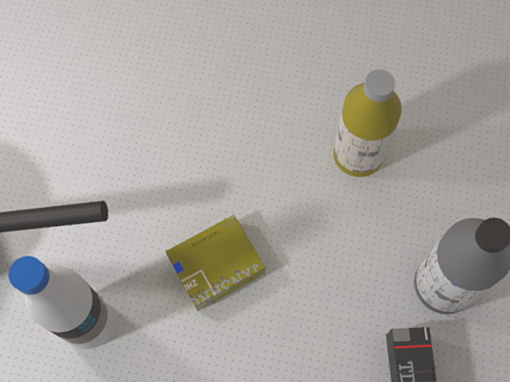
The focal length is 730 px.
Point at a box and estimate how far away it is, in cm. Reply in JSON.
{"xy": [215, 262], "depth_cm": 82.2}
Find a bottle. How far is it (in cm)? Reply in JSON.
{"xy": [464, 264], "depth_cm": 68.7}
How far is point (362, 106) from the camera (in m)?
0.754
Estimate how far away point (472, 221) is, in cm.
70.4
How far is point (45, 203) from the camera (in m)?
0.879
